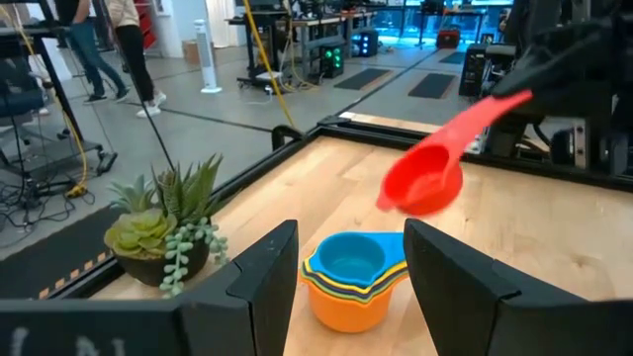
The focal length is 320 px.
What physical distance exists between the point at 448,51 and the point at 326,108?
3.324 meters

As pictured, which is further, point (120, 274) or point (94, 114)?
point (94, 114)

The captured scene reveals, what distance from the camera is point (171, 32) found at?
5332 mm

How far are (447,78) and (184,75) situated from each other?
4.114 metres

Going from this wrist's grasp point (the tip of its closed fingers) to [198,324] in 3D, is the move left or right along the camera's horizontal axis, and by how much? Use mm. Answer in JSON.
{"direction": "left", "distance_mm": 25}

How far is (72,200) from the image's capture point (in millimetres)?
2052

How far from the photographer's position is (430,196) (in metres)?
0.220

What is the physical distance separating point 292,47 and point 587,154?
466.8 centimetres

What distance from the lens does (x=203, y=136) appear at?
2.967 meters

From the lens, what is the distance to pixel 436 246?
0.267ft

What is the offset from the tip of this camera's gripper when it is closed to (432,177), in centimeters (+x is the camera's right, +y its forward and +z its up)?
(7.2, 12.1, 2.2)

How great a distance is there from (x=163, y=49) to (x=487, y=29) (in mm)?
5454

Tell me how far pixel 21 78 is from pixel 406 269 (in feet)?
10.077

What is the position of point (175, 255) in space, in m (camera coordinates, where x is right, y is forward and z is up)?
(-0.144, 0.320, -0.075)

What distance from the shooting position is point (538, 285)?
0.062 m

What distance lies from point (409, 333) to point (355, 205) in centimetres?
22.3

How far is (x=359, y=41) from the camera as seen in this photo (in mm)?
5674

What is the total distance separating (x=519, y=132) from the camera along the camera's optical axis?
1.848 feet

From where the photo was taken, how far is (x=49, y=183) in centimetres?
214.3

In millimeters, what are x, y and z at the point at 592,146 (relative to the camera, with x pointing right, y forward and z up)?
(229, 264, 29)

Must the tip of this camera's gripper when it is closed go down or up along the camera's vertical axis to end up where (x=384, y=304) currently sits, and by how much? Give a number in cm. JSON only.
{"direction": "down", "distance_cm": 9.3}

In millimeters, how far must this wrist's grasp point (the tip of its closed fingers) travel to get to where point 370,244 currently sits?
217

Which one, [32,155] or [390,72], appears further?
[390,72]

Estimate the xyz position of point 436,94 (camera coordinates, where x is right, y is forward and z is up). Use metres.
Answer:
(1.457, 3.957, 1.074)

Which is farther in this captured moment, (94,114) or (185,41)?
(185,41)

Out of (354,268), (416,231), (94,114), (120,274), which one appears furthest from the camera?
(94,114)

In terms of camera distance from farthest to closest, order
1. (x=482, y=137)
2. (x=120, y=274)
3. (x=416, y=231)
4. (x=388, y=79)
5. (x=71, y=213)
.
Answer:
(x=388, y=79) → (x=71, y=213) → (x=482, y=137) → (x=120, y=274) → (x=416, y=231)
